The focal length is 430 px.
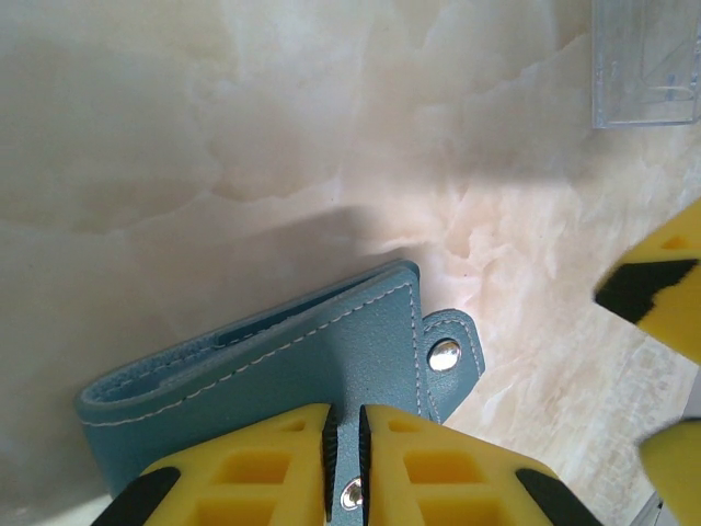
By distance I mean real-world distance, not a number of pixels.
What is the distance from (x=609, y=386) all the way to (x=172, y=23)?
1.067 ft

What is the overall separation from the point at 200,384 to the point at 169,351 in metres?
0.012

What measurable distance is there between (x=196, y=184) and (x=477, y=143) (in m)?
0.084

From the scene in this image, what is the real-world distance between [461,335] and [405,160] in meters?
0.048

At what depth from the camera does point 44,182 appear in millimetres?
63

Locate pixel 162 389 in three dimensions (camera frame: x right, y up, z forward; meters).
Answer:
(-0.030, -0.020, 0.071)

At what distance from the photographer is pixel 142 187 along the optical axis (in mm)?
72

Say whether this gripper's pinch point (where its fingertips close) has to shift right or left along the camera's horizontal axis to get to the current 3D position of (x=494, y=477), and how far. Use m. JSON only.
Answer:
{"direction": "right", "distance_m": 0.021}

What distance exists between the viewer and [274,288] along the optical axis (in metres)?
0.095

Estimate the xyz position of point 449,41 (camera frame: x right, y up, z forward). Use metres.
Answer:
(0.027, 0.057, 0.108)

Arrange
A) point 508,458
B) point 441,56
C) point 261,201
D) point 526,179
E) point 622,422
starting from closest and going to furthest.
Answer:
point 508,458
point 261,201
point 441,56
point 526,179
point 622,422

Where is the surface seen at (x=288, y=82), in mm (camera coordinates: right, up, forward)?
(-11, 36, 84)

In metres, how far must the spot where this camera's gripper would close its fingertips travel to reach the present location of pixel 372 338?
0.020

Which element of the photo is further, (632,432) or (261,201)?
(632,432)

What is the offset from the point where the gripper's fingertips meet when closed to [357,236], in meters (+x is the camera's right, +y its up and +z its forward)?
(0.003, 0.042, 0.012)

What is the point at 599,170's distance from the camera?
0.607ft

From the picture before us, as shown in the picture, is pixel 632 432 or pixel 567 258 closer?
pixel 567 258

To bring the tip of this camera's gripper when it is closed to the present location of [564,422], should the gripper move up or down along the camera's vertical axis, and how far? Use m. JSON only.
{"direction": "down", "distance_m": 0.056}

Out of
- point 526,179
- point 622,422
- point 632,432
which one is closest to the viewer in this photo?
point 526,179

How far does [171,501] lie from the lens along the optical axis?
55 mm

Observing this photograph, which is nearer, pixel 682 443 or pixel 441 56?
pixel 682 443

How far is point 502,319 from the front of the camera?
0.542 feet

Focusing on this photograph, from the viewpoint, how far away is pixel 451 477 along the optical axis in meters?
0.071

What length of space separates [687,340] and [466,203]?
0.221 feet

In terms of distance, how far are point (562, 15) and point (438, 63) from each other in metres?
0.061

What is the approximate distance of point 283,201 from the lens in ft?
0.296

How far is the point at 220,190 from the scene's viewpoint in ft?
0.265
